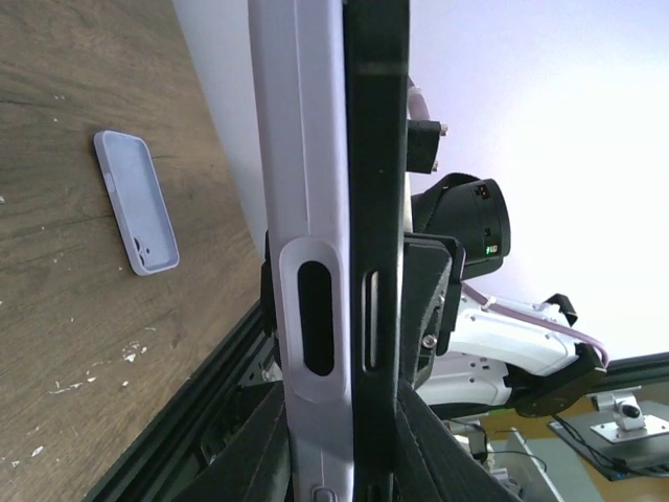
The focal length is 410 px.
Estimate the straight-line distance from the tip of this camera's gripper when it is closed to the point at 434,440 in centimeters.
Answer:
3.5

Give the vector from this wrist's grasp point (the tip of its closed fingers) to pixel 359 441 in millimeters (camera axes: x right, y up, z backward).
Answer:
(3, -1, 18)

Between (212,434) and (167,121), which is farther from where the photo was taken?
(167,121)

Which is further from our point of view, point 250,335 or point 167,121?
point 250,335

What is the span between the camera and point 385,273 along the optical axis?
6.7 centimetres

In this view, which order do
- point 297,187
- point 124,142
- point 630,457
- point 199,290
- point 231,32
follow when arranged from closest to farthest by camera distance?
point 297,187
point 124,142
point 199,290
point 630,457
point 231,32

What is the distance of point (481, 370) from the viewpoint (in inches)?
18.14

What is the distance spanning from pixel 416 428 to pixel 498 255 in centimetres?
23.5

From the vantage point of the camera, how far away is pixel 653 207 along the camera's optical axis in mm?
689

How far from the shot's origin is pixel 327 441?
76 millimetres

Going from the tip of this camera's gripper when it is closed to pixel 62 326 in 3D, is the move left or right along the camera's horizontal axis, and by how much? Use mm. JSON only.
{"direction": "left", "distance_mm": 219}

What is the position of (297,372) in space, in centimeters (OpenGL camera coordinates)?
(-0.7, -2.1, -7.1)

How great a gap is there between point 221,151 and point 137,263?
346 millimetres

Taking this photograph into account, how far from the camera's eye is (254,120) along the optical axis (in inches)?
29.26

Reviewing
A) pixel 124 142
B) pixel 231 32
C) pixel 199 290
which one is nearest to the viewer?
pixel 124 142

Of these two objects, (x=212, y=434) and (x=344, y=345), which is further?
(x=212, y=434)

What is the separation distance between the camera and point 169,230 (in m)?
0.48

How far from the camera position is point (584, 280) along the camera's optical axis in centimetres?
73.8

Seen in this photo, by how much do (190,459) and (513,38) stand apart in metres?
0.75

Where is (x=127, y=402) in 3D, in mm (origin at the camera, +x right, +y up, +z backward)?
(-191, -133, -366)

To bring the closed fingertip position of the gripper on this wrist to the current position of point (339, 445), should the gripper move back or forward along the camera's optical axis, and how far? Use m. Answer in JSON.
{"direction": "back", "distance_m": 0.019}

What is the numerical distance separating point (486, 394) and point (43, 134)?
50.8 centimetres

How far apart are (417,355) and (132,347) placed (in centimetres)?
33.6

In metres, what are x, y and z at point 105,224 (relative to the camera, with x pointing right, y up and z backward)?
(-0.226, 0.029, -0.393)

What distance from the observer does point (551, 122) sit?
26.68 inches

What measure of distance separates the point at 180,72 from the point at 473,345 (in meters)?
0.57

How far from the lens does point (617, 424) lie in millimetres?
769
